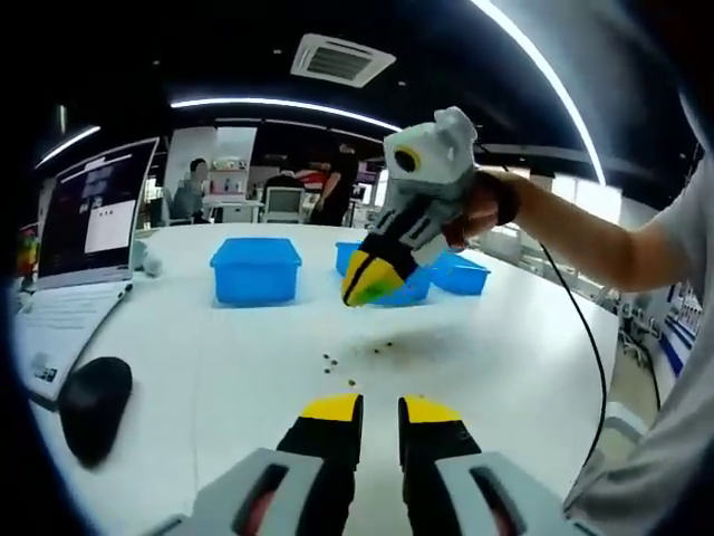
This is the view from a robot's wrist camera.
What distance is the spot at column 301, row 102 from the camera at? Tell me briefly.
2.7 meters, roughly.
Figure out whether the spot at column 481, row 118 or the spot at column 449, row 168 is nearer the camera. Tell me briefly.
The spot at column 449, row 168 sits closer.
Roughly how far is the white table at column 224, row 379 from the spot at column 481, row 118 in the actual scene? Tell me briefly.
Around 4.1 meters, point to point.
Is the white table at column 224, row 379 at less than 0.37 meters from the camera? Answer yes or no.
Yes.
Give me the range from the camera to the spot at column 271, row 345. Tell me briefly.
About 0.2 meters.
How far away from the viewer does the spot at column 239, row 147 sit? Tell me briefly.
Depth: 2.8 meters.
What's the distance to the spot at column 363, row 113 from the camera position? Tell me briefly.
3.2 meters.
